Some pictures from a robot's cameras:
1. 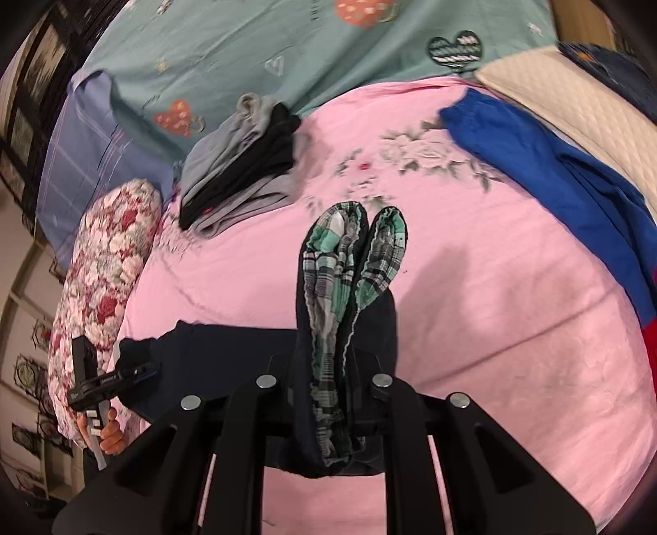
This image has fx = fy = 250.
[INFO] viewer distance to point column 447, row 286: 234 millimeters.
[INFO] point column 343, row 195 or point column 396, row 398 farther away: Point column 343, row 195.
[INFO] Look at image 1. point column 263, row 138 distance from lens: 346 millimeters.
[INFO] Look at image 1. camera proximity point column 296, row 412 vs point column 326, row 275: Point column 296, row 412.
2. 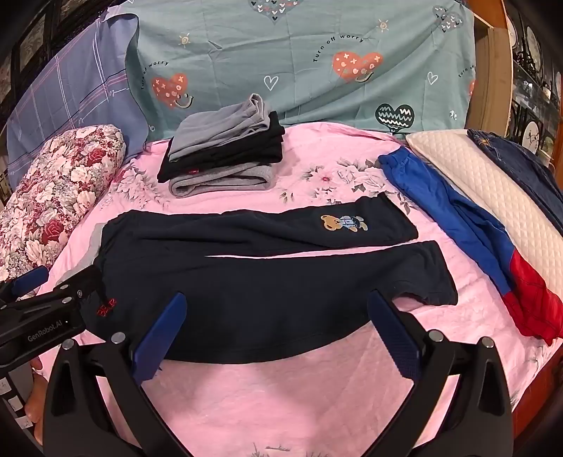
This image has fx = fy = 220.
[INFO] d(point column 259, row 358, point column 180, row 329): 109 millimeters.
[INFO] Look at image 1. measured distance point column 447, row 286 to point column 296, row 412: 213 millimeters.
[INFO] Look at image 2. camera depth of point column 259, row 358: 212 millimeters.
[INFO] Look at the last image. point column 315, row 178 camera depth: 474 millimeters.
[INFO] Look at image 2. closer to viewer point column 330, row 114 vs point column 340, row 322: Point column 340, row 322.
